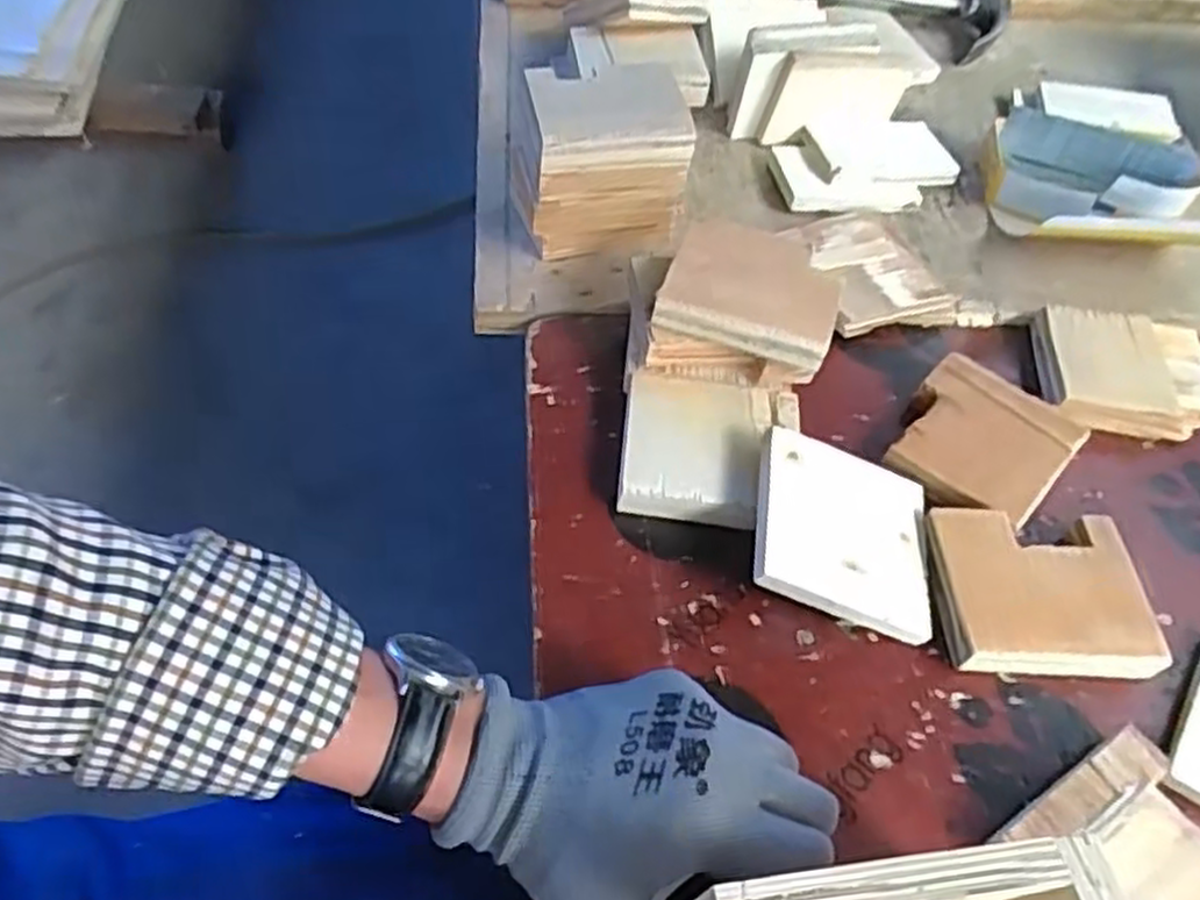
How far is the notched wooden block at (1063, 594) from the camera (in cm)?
42.0
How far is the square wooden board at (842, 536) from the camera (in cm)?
42.6
